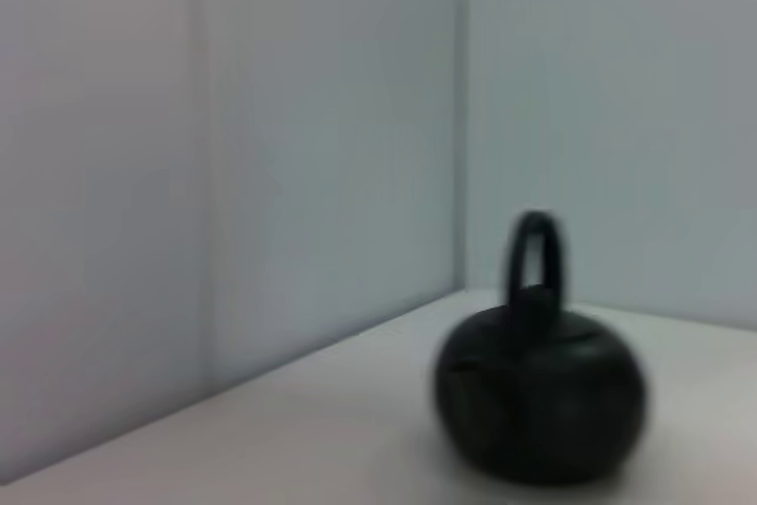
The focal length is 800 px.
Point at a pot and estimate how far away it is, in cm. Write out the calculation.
Location: (542, 390)
Edges: (441, 420), (602, 324)
Size in pixels = sqrt((602 - 441)**2 + (420 - 324)**2) = 187 px
Real size ~ 11.2 cm
Distance = focal length * real size / size in pixels = 800 * 11.2 / 187 = 47.9 cm
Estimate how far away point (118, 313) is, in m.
0.527
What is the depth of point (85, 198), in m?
0.499
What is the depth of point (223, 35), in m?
0.581
